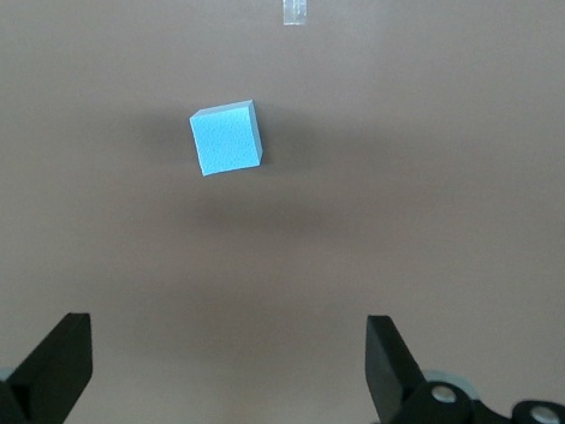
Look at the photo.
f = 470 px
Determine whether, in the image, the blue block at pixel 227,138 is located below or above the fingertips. Above.
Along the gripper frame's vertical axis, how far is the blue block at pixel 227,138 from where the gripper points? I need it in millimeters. Up by 46 millimeters.
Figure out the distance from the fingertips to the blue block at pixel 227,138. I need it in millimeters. About 302 millimeters.
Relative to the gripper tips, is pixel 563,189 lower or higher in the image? Higher.
